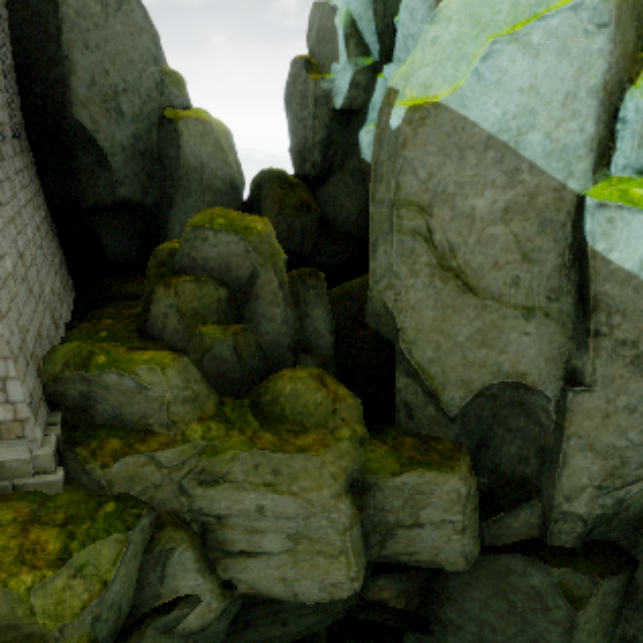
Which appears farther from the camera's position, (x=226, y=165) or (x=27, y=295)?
(x=226, y=165)

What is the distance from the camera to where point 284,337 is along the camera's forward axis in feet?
49.1

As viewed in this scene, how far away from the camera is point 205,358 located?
13.1 m

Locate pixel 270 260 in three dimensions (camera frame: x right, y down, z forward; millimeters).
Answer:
(-1216, -1226, 14915)

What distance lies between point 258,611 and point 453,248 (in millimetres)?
7867

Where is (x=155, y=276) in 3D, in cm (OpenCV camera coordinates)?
(-405, -97, 1564)

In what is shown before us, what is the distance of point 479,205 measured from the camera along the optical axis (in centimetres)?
1243

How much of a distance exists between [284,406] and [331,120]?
11527mm

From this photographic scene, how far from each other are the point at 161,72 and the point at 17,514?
14.6 metres

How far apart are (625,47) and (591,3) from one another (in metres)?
0.87

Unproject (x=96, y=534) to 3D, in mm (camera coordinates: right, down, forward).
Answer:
(-3477, 3268, 9235)

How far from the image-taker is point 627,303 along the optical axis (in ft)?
36.0

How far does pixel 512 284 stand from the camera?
12.2 metres

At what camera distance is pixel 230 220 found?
600 inches

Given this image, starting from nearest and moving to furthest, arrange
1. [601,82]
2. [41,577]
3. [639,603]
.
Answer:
[41,577] < [601,82] < [639,603]

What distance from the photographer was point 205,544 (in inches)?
434

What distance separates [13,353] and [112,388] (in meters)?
1.90

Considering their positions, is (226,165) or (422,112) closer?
(422,112)

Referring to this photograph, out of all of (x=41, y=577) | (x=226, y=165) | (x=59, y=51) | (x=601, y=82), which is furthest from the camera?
(x=226, y=165)

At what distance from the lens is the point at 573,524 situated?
12200 millimetres

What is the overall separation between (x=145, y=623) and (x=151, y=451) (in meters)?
2.94

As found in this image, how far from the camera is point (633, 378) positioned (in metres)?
11.2

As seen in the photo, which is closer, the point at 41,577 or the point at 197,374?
the point at 41,577
